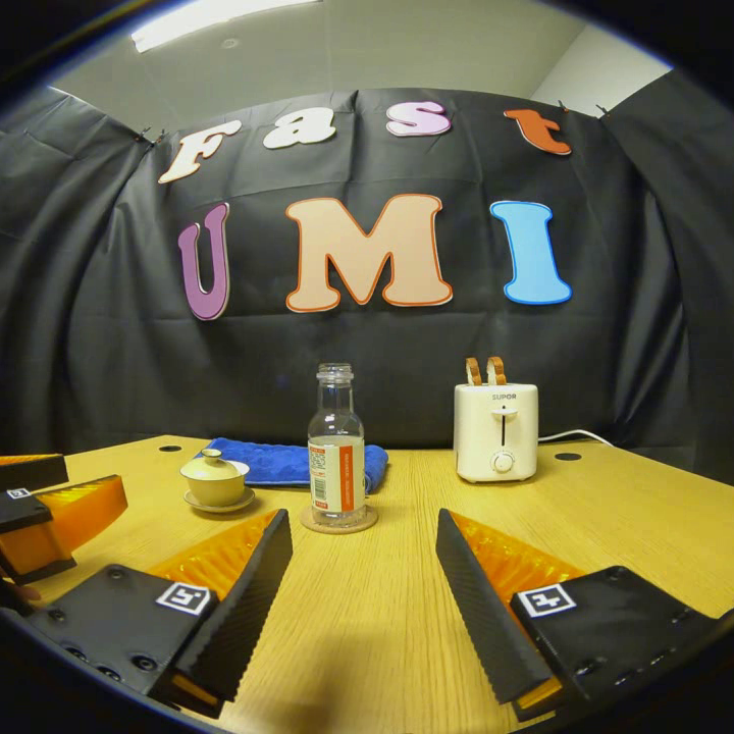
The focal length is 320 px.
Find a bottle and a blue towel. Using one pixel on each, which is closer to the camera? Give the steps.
Bottle: at (334, 441), depth ≈ 31.6 cm
Blue towel: at (279, 462), depth ≈ 48.6 cm
Comparison: 31.6 < 48.6
Answer: bottle
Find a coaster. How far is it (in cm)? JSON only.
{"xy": [307, 513], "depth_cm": 34.7}
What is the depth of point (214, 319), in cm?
69.4
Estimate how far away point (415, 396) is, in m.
0.670
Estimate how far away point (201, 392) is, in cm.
72.7
